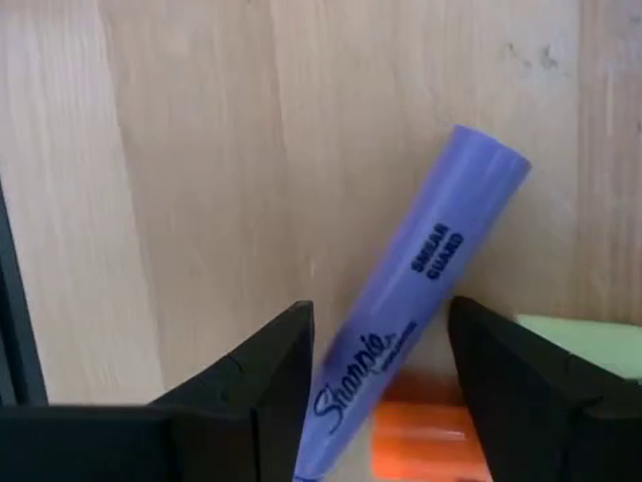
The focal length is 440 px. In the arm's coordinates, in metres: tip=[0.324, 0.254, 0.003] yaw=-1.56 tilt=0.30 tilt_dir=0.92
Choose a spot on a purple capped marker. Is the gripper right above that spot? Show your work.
Purple capped marker: at (409, 314)
Spot straight below the gripper: (378, 315)
Offset right in the image ≈ 0.008 m
Offset up in the image ≈ 0.005 m
Image right, in the arm's axes = (cos(yaw), sin(yaw)) = (cos(-1.56), sin(-1.56)) = (0.011, -1.000)
Image up, in the arm's axes = (-sin(yaw), cos(yaw)) = (1.000, 0.011)
Move = offset right * image right + offset up * image up = 0.008 * (0.011, -1.000) + 0.005 * (1.000, 0.011) = (0.005, -0.008) m
New position = tip + move = (0.324, 0.254) + (0.005, -0.008) = (0.329, 0.246) m
Length of the move = sqrt(0.005^2 + (-0.008)^2) = 0.009 m
Lined up (within 0.02 m)? 0.009 < 0.02, so yes
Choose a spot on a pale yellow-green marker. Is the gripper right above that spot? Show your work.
Pale yellow-green marker: at (639, 364)
Spot straight below the gripper: (378, 315)
Offset right in the image ≈ 0.056 m
Offset up in the image ≈ -0.004 m
Image right, in the arm's axes = (cos(yaw), sin(yaw)) = (cos(-1.56), sin(-1.56)) = (0.011, -1.000)
Image up, in the arm's axes = (-sin(yaw), cos(yaw)) = (1.000, 0.011)
Move = offset right * image right + offset up * image up = 0.056 * (0.011, -1.000) + (-0.004) * (1.000, 0.011) = (-0.003, -0.056) m
New position = tip + move = (0.324, 0.254) + (-0.003, -0.056) = (0.321, 0.198) m
Length of the move = sqrt((-0.003)^2 + (-0.056)^2) = 0.056 m
Lined up (within 0.02 m)? 0.056 >= 0.02, so no
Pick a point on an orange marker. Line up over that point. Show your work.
Orange marker: at (423, 431)
Spot straight below the gripper: (378, 315)
Offset right in the image ≈ 0.012 m
Offset up in the image ≈ -0.025 m
Image right, in the arm's axes = (cos(yaw), sin(yaw)) = (cos(-1.56), sin(-1.56)) = (0.011, -1.000)
Image up, in the arm's axes = (-sin(yaw), cos(yaw)) = (1.000, 0.011)
Move = offset right * image right + offset up * image up = 0.012 * (0.011, -1.000) + (-0.025) * (1.000, 0.011) = (-0.025, -0.012) m
New position = tip + move = (0.324, 0.254) + (-0.025, -0.012) = (0.299, 0.242) m
Length of the move = sqrt((-0.025)^2 + (-0.012)^2) = 0.028 m
Lined up to begin with (within 0.02 m)? 0.028 >= 0.02, so no
